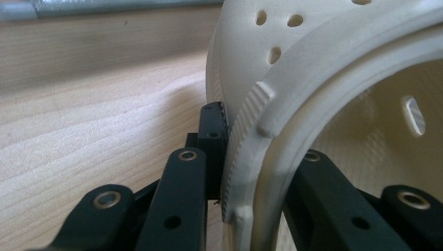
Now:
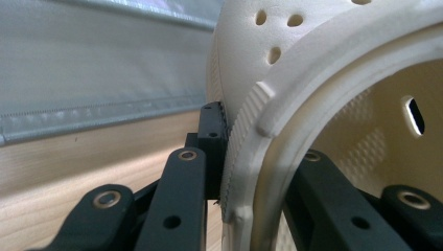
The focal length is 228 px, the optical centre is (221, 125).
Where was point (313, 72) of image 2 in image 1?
moved
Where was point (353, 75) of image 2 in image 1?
moved
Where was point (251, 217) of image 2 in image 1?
moved
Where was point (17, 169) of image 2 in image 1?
[58, 53]
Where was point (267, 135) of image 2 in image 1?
moved
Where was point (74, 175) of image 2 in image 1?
[130, 65]
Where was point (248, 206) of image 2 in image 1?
moved
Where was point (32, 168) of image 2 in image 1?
[77, 53]
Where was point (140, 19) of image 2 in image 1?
out of view
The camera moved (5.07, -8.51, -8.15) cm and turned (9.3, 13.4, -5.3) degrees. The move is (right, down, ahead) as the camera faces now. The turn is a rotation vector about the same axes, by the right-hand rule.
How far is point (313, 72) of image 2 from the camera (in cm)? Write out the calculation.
Match in image 1: it moved, so can't triangulate
Estimated depth: about 6.1 cm
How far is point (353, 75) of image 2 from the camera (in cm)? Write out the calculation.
Match in image 1: it moved, so can't triangulate
Estimated depth: about 6.3 cm
